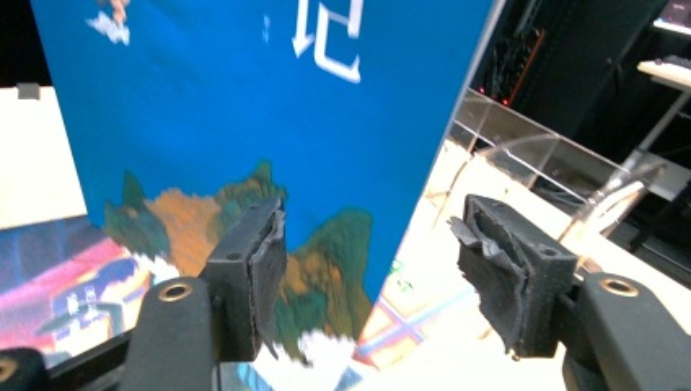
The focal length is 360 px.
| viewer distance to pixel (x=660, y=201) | 65.6 inches. |
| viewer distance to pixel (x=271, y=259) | 3.2 inches. |
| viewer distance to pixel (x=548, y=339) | 2.8 inches. |
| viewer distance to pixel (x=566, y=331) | 2.6 inches. |
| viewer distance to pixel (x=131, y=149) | 6.3 inches. |
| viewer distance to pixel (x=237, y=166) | 5.2 inches. |
